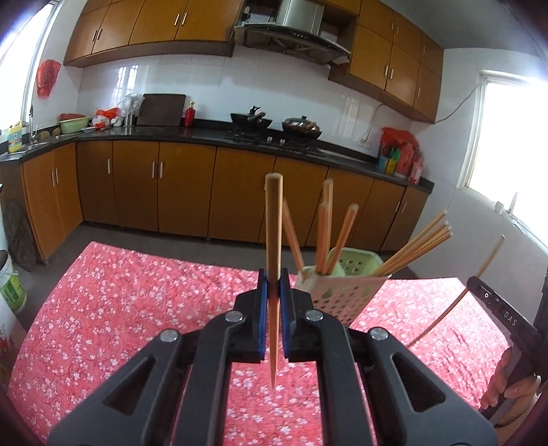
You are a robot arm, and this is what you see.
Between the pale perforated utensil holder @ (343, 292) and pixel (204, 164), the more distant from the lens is pixel (204, 164).
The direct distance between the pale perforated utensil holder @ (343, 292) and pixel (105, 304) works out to 38.6 cm.
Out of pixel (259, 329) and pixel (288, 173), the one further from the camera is pixel (288, 173).
